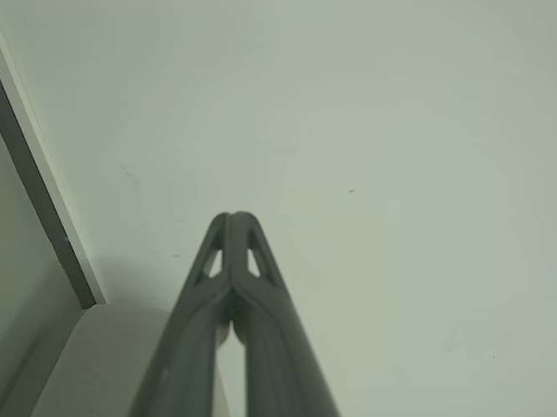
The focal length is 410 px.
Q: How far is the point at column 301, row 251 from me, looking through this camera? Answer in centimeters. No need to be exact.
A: 79 cm
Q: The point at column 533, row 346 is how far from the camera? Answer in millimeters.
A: 873 mm
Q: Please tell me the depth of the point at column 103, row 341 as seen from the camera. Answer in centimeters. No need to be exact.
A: 70 cm
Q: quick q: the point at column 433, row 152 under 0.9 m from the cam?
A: Yes
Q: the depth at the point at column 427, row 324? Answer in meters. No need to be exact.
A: 0.89 m
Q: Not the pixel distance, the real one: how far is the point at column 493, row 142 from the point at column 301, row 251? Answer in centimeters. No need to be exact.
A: 37 cm
